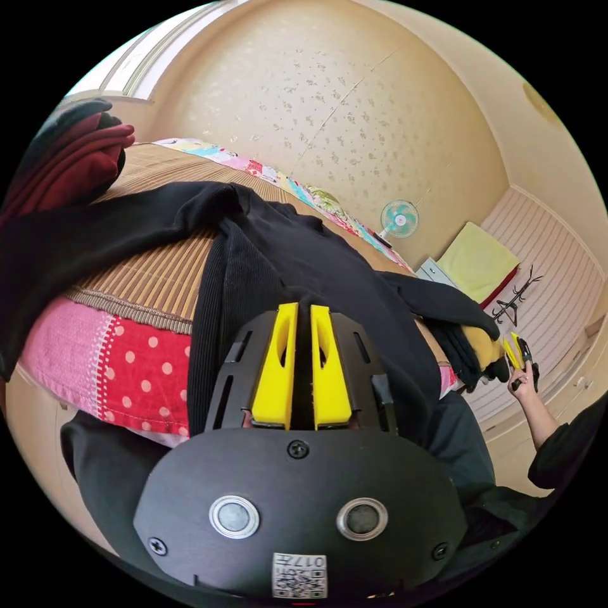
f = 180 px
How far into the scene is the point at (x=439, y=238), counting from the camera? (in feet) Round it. about 9 feet
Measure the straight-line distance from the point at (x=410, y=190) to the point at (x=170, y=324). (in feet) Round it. about 10 feet
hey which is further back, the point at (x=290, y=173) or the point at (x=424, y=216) the point at (x=424, y=216)
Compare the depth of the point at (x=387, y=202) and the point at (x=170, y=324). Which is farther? the point at (x=387, y=202)
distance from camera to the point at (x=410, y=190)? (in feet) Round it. about 7 feet
